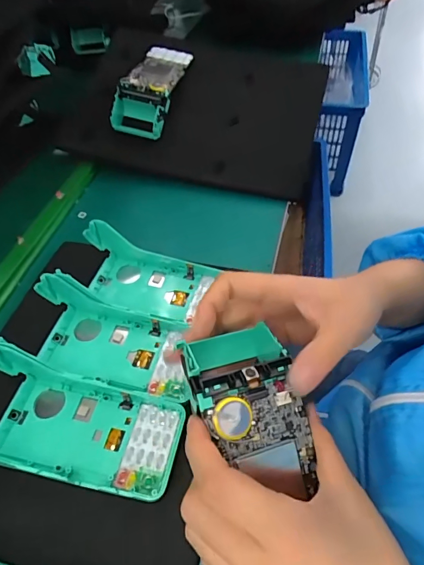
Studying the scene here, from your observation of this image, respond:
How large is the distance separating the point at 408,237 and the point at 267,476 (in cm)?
24.4

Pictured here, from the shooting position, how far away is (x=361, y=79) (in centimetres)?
167.1

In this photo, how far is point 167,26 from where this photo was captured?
2.886 feet

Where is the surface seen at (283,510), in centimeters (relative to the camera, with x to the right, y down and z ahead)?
(3.5, 11.1, 18.4)

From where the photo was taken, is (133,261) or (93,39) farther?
(93,39)

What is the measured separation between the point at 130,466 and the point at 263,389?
139mm

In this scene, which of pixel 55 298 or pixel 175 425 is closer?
pixel 175 425

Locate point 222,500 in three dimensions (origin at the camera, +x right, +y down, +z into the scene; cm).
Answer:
(0.5, 10.8, 18.9)

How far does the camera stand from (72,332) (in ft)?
1.254

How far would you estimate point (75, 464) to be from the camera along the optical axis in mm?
305

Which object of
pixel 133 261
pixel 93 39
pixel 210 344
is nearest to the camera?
pixel 210 344

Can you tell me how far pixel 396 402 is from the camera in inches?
9.25

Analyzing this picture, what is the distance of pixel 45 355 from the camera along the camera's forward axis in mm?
365

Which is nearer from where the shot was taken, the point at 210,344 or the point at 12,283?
the point at 210,344

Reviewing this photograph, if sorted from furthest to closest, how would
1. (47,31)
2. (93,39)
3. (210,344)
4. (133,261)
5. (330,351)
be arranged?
(93,39), (47,31), (133,261), (210,344), (330,351)

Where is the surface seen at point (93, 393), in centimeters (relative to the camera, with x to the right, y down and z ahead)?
(-10.5, 9.9, 34.0)

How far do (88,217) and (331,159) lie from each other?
1.209m

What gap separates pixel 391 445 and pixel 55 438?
257 millimetres

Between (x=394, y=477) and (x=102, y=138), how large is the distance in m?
0.508

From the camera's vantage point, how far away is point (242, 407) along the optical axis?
0.231 metres

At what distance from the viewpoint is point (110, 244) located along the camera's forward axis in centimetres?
42.1

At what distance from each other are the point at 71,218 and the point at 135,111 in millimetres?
181

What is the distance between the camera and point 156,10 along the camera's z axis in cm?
83.1
